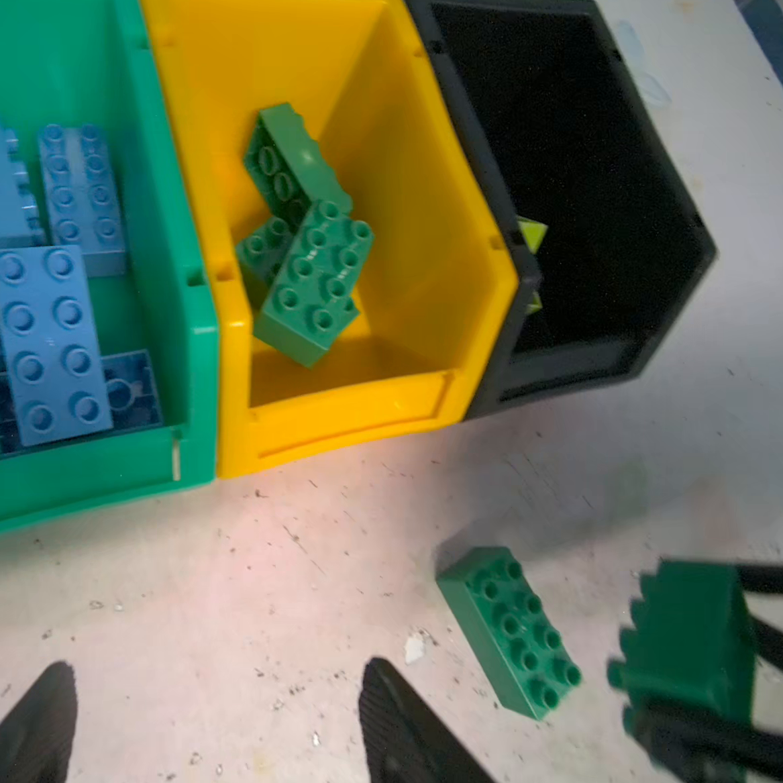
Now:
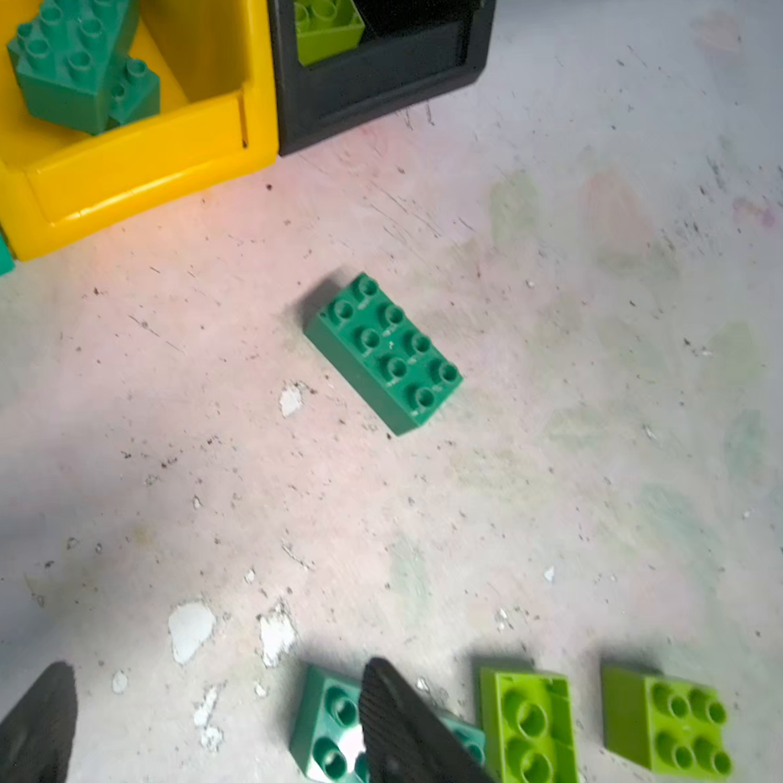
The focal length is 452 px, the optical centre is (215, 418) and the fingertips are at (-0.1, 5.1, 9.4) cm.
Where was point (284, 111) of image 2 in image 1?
[478, 395]
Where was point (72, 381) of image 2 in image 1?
[221, 582]
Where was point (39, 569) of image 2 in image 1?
[161, 780]
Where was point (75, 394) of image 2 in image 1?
[222, 597]
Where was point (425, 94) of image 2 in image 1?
[586, 388]
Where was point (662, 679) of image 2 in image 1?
out of view
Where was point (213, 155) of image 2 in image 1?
[406, 418]
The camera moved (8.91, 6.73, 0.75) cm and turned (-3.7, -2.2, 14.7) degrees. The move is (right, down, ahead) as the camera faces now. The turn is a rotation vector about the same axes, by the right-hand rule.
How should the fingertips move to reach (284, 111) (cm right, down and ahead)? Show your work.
Match in image 1: (478, 395)
Lens distortion: small
Corrected for the turn = (478, 395) rotated by (3.7, 2.2, -14.7) degrees = (486, 294)
Shift in x = 486 - 284 = 202 px
Pixels from centre = 486 - 215 = 271 px
Depth = (focal length * move right - pixels from centre * move ahead) / shift = (452 * 8.91 - 271 * 0.75) / 202 = (4027.32 - 203.25) / 202 = 3824.07 / 202 = 18.9 cm
Right of the camera ≈ 2.9 cm
Down from the camera ≈ -12.0 cm
From the fingertips = (right, down, depth) - fingertips = (2.9, -12.0, 18.9) - (-0.1, 5.1, 9.4) = (3.0, -17.1, 9.5) cm
Between the fingers? no
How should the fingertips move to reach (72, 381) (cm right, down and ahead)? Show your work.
Match in image 1: (221, 582)
Lens distortion: small
Corrected for the turn = (221, 582) rotated by (3.7, 2.2, -14.7) degrees = (275, 542)
Shift in x = 275 - 72 = 203 px
Pixels from centre = 275 - 215 = 60 px
Depth = (focal length * move right - pixels from centre * move ahead) / shift = (452 * 8.91 - 60 * 0.75) / 203 = (4027.32 - 45) / 203 = 3982.32 / 203 = 19.6 cm
Right of the camera = (x - centre x) * depth / focal length = (72 - 215) * 19.6 / 452 = -6.2 cm
Down from the camera = (y - centre y) * depth / focal length = (381 - 418) * 19.6 / 452 = -1.6 cm
From the fingertips = (right, down, depth) - fingertips = (-6.2, -1.6, 19.6) - (-0.1, 5.1, 9.4) = (-6.1, -6.7, 10.2) cm
Between the fingers? no
